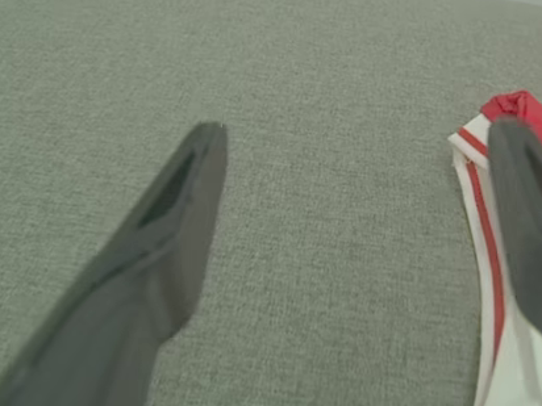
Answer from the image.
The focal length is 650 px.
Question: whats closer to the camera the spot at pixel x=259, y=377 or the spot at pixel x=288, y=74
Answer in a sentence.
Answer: Between the spot at pixel x=259, y=377 and the spot at pixel x=288, y=74, the one more in the foreground is the spot at pixel x=259, y=377.

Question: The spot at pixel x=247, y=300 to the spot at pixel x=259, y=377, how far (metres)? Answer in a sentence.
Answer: Between the spot at pixel x=247, y=300 and the spot at pixel x=259, y=377, the distance is 0.027 m.

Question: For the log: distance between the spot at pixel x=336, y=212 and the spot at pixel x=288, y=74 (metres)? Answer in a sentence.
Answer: The distance separating the spot at pixel x=336, y=212 and the spot at pixel x=288, y=74 is roughly 0.098 m.

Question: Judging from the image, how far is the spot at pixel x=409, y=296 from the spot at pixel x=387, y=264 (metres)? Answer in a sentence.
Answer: As the crow flies, the spot at pixel x=409, y=296 to the spot at pixel x=387, y=264 is 0.014 m.

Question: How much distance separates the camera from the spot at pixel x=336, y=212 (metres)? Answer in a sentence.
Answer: Along the camera's viewing axis, the spot at pixel x=336, y=212 is 0.248 m out.

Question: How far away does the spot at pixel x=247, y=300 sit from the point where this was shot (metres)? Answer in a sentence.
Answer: The camera depth at the spot at pixel x=247, y=300 is 0.220 m.

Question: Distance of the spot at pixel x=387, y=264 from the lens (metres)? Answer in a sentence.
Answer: Relative to the camera, the spot at pixel x=387, y=264 sits at a depth of 0.231 m.

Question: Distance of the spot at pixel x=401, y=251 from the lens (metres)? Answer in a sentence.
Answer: The spot at pixel x=401, y=251 has a depth from the camera of 0.236 m.

